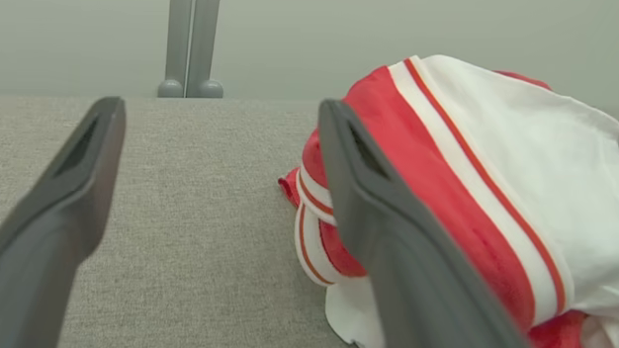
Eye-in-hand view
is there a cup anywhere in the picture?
no, there's no cup
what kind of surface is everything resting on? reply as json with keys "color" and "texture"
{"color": "grey", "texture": "woven, fabric-like"}
How far away does the point at (562, 192) sit from the point where this was shot? (in millimetres) Format: JSON
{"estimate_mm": 226}
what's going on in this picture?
a gripper with two dark grey fingers is open above a grey surface, with a crumpled red and white striped cloth item by its right finger.
What's the straight distance from the point at (562, 192) over to the surface at (608, 86)? (in millimetres) Format: JSON
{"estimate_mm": 960}
Tell me the distance between the camera and the surface at (606, 229). (in millimetres) Format: JSON
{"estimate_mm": 219}
